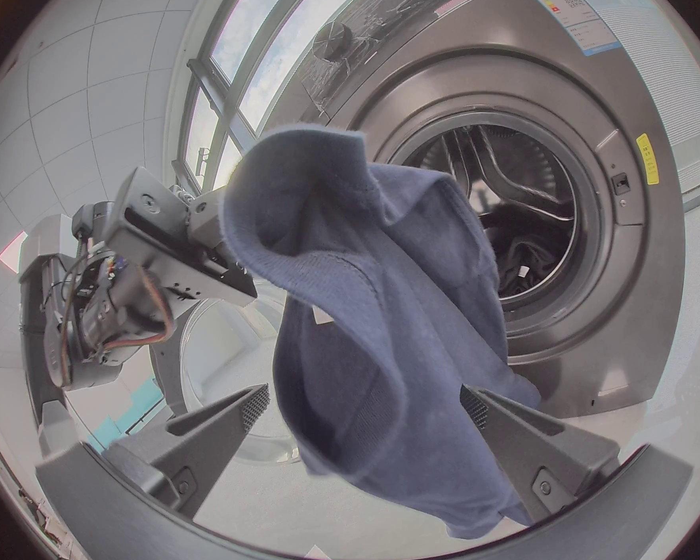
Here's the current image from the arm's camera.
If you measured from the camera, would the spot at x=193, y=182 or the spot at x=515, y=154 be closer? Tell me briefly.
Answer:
Looks like the spot at x=515, y=154.
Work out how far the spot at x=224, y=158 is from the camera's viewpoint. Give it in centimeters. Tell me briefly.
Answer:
About 162.0 centimetres.
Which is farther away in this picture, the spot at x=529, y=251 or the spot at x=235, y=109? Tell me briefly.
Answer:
The more distant is the spot at x=235, y=109.
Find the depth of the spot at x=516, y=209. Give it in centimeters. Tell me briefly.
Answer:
Somewhere near 38.6 centimetres.
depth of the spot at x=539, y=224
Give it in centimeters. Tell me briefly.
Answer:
I'd say 37.1 centimetres.
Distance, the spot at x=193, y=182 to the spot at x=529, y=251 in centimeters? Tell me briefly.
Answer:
~328.3 centimetres
